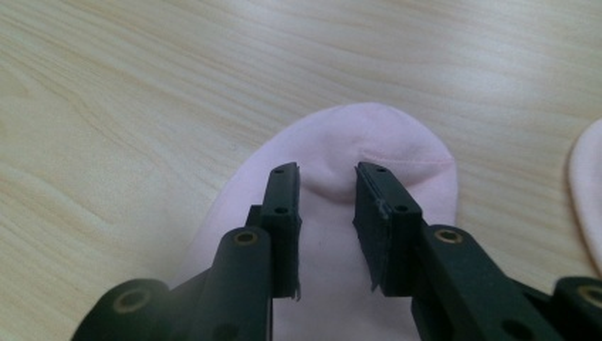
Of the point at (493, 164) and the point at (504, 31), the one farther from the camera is the point at (504, 31).
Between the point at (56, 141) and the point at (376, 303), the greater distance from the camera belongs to the point at (56, 141).
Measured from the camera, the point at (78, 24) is 16.9 centimeters away.
